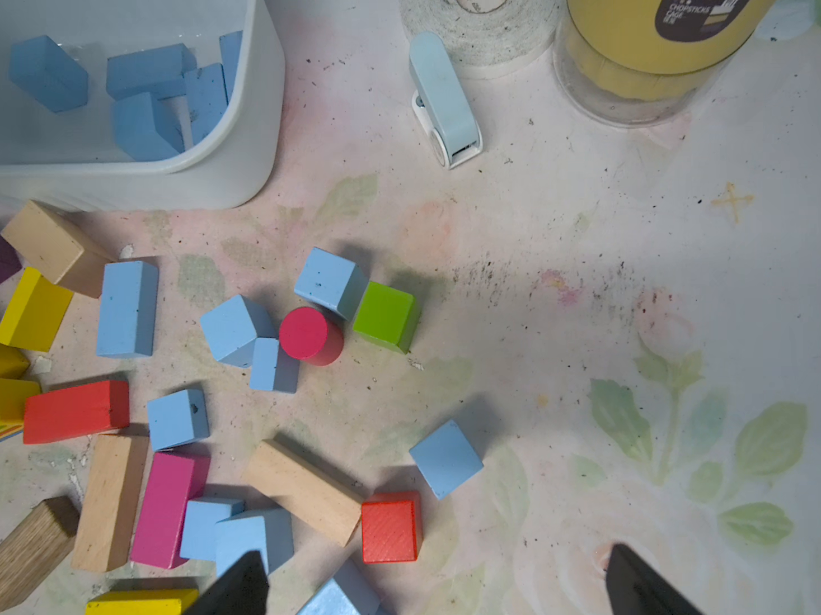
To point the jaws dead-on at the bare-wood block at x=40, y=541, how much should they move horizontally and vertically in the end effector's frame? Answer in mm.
Left 244 millimeters, down 117 millimeters.
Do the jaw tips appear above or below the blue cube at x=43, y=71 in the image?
Below.
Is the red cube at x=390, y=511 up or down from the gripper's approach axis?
Down.
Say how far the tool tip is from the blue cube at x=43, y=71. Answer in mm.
409 millimeters.
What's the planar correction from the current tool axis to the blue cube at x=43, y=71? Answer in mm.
Left 282 millimeters, up 133 millimeters.
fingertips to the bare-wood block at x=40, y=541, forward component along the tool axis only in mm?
95 millimeters.
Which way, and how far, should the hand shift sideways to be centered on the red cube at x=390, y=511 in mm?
Left 21 millimeters.
